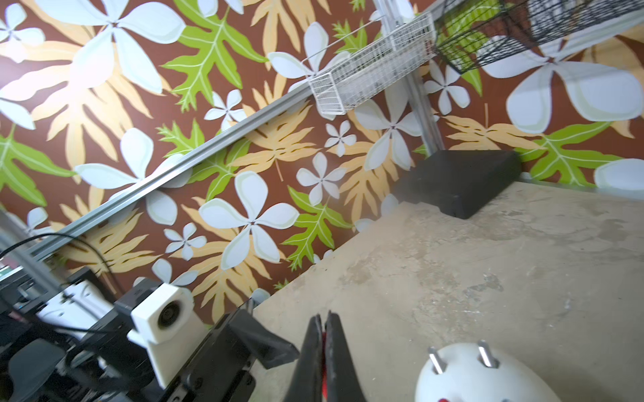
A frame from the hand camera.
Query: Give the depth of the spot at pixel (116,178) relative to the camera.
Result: About 20.8in.
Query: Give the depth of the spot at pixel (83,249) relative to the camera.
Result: About 21.2in.
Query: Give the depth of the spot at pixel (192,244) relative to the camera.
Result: About 23.9in.
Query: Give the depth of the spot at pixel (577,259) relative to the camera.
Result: About 12.7in.
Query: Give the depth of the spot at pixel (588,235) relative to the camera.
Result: About 13.4in.
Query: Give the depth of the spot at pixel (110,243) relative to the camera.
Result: About 21.8in.
